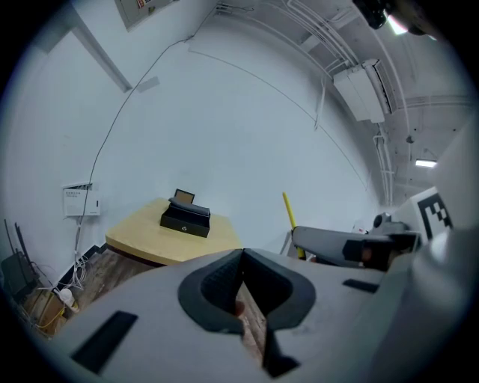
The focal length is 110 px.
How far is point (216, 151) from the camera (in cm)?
87.1
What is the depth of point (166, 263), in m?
0.312
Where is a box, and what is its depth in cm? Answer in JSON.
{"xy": [184, 217], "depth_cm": 59.8}
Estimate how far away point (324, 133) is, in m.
1.241
